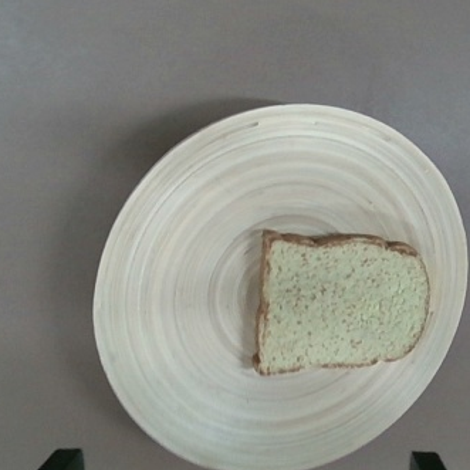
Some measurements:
Real-world size check: the bread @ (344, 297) or the plate @ (303, 169), which is smaller?
a. the plate b. the bread
b
If the robot picked up the plate @ (303, 169) and carried it over to the bread, would it move up or down in the image?
a. down b. up
a
Would moving the bread left or right bring it to the horizontal centre of the image?
a. right b. left
b
